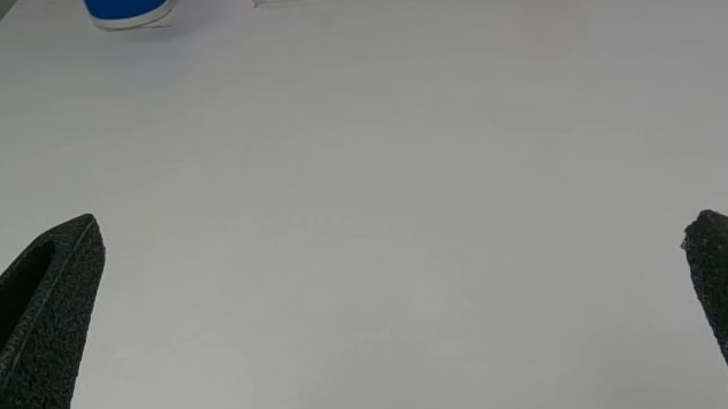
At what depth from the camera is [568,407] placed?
246 millimetres

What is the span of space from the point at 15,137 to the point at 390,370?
279 millimetres

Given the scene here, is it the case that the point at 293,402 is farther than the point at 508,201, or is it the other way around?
the point at 508,201

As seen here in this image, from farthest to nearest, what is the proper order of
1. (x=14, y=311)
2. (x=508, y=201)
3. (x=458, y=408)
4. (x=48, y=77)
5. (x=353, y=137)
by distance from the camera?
(x=48, y=77), (x=353, y=137), (x=508, y=201), (x=458, y=408), (x=14, y=311)

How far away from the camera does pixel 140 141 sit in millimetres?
404

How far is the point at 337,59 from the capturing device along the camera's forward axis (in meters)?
0.460

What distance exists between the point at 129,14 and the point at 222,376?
0.340 metres

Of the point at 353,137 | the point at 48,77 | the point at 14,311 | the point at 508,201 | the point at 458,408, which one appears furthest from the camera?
the point at 48,77

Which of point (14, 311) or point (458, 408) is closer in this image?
point (14, 311)

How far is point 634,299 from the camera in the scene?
0.926 feet

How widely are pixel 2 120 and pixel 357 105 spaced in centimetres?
21.3

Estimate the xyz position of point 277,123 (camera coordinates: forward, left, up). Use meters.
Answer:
(0.406, 0.047, 0.043)

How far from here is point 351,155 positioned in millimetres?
376

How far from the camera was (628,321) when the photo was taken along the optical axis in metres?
0.274

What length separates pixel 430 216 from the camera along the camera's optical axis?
33.2 centimetres

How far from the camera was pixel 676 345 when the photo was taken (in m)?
0.263

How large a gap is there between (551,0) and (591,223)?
0.234m

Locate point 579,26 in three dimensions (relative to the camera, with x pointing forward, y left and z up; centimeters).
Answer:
(46.8, -13.2, 10.9)

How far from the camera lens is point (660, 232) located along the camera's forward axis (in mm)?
311

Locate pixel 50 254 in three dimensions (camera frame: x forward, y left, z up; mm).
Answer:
(106, 45, -7)

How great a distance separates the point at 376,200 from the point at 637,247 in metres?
0.115

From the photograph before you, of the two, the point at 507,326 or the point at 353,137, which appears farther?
the point at 353,137

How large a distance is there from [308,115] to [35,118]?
0.166 m
